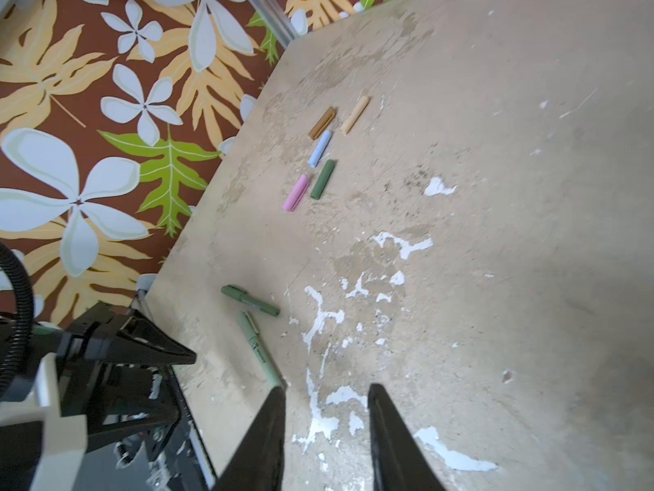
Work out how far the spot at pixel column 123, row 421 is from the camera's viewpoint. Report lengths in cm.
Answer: 24.5 cm
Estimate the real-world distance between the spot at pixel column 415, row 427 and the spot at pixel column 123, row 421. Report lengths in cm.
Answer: 25.3 cm
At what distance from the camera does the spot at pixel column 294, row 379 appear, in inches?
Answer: 11.9 in
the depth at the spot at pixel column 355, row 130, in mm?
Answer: 404 mm
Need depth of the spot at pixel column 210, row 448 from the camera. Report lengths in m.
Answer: 0.339 m
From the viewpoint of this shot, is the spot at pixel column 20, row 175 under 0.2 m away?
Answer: no
